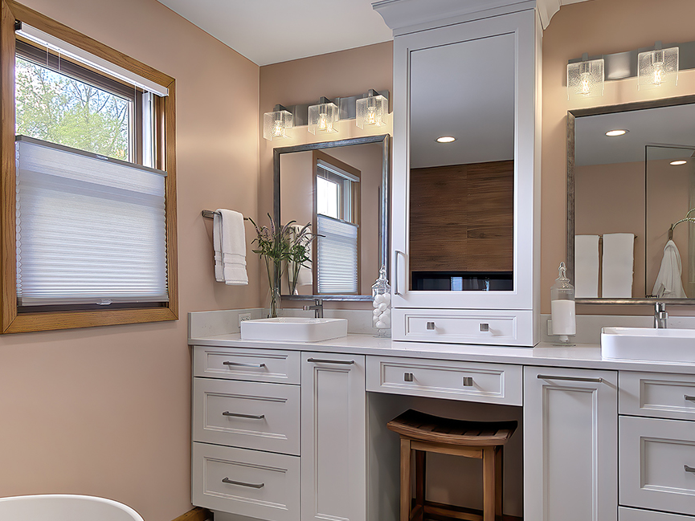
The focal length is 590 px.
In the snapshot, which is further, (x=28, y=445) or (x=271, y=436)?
(x=271, y=436)

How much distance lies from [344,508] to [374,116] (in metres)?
1.94

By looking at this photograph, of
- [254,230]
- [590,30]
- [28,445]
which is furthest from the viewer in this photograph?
[254,230]

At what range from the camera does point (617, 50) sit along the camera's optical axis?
2.75m

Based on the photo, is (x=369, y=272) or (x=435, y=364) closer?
(x=435, y=364)

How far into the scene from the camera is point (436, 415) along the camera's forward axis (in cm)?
291

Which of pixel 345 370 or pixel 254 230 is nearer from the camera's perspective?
pixel 345 370

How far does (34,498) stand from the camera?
1591 millimetres

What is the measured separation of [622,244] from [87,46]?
2378mm

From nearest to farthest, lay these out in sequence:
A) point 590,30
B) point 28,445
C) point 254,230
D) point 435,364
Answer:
point 28,445 < point 435,364 < point 590,30 < point 254,230

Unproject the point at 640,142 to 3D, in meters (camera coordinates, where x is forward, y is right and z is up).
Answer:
(2.67, 1.27, 0.51)

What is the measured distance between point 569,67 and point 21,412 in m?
2.67

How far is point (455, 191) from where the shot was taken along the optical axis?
274 centimetres

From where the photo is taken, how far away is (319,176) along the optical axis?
3.29 metres

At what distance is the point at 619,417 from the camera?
205 cm

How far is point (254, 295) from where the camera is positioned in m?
3.35

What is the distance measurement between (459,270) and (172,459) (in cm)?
159

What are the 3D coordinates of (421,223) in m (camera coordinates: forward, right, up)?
(2.81, 0.34, 0.17)

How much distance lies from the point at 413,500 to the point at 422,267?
1151 millimetres

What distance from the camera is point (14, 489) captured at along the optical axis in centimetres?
192

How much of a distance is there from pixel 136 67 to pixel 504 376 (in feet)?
6.53

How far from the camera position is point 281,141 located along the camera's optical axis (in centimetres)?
341

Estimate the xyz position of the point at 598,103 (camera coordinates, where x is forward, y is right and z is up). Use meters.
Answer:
(2.74, 1.12, 0.70)
